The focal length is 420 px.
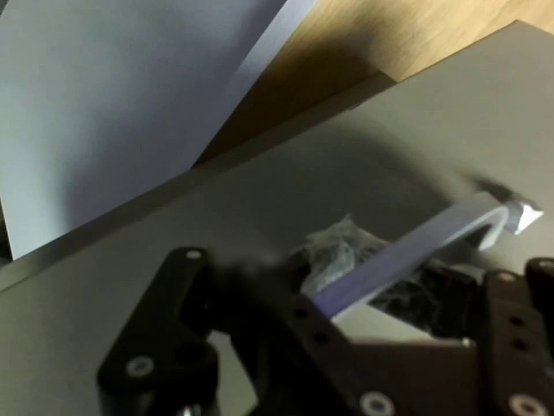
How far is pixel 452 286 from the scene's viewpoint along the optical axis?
135mm

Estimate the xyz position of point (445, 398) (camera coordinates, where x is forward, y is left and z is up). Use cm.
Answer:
(8.2, -3.2, -3.6)

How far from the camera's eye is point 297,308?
98 millimetres

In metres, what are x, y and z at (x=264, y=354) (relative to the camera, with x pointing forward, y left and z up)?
(0.106, 0.003, -0.037)

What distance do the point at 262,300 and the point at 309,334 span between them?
0.065 feet

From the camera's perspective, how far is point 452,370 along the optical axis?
0.295 feet

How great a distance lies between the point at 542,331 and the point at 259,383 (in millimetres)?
68

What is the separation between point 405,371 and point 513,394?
0.067 ft

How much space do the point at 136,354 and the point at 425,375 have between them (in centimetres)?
6.0

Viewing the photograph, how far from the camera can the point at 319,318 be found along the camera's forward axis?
0.094 m

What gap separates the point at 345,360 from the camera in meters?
0.080

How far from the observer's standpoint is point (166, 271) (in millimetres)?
120

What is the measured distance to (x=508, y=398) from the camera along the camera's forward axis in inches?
2.83

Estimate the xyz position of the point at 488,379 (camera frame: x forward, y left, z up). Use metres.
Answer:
(0.079, -0.038, -0.031)

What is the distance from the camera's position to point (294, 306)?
9.9 cm

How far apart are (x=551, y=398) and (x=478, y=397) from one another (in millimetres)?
13

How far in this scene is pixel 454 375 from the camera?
0.088 m
